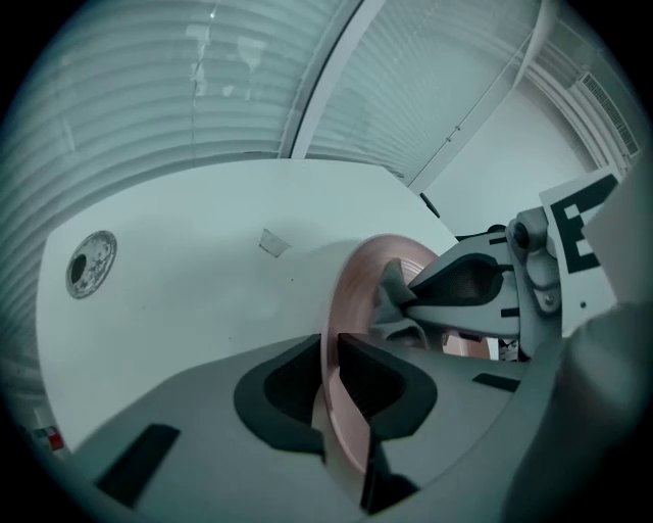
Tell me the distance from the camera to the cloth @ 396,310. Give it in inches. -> approximately 5.3 inches
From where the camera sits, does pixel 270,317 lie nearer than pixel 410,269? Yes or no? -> yes
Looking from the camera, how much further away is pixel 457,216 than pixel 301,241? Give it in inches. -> approximately 54.5 inches
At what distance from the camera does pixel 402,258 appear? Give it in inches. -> approximately 7.2 inches
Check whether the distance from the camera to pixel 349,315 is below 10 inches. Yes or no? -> yes
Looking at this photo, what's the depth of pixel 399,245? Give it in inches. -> approximately 7.0 inches
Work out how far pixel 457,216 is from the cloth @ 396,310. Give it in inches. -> approximately 85.3 inches
